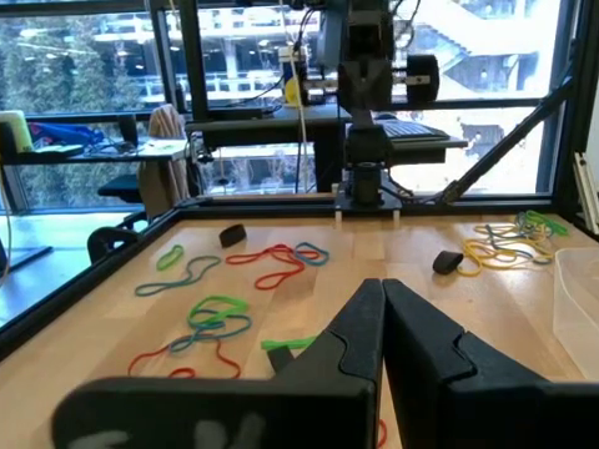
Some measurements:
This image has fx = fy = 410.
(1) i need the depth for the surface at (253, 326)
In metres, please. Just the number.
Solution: 0.431
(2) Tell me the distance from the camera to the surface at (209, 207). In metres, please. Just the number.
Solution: 0.822
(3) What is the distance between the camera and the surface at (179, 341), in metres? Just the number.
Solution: 0.418
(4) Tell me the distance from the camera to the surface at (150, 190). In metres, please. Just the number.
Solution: 1.899
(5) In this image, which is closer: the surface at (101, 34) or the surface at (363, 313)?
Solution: surface at (363, 313)
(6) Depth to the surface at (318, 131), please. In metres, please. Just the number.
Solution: 1.162
